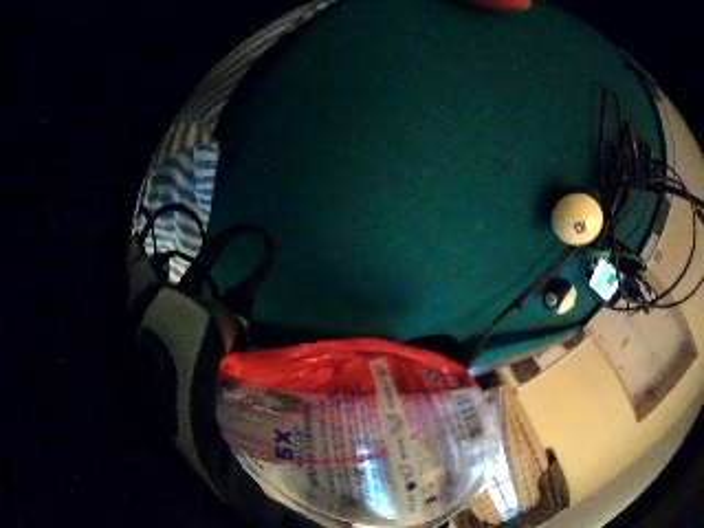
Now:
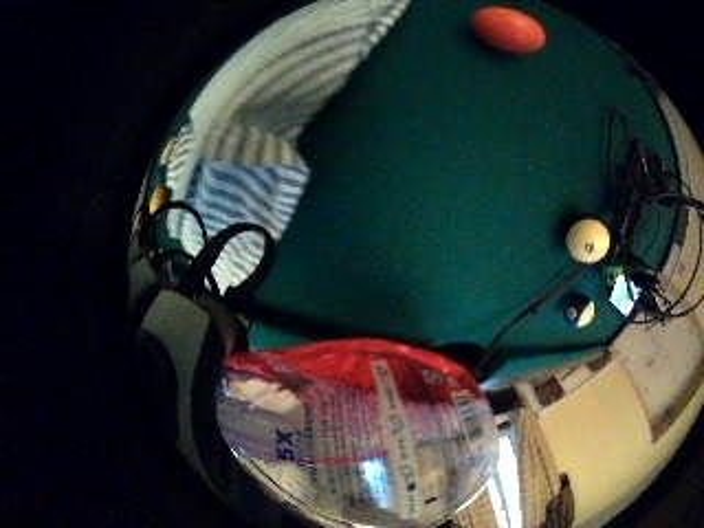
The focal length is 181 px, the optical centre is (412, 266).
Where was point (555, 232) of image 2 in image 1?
[539, 210]
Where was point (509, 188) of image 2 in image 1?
[486, 154]
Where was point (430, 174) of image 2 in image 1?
[378, 136]
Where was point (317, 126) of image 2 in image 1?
[247, 96]
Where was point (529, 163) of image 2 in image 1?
[512, 127]
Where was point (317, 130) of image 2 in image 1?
[247, 101]
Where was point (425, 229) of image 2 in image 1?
[375, 209]
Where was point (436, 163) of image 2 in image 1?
[387, 122]
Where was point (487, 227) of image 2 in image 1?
[457, 204]
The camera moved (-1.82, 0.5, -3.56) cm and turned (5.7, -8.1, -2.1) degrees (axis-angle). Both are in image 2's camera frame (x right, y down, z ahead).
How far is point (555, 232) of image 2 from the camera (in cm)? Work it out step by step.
Match in image 1: (539, 210)
Lens distortion: too large to triangulate
Depth by eye ≈ 15.8 cm
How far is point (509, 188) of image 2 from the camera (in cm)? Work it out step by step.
Match in image 1: (486, 154)
Lens distortion: too large to triangulate
Depth by eye ≈ 13.8 cm
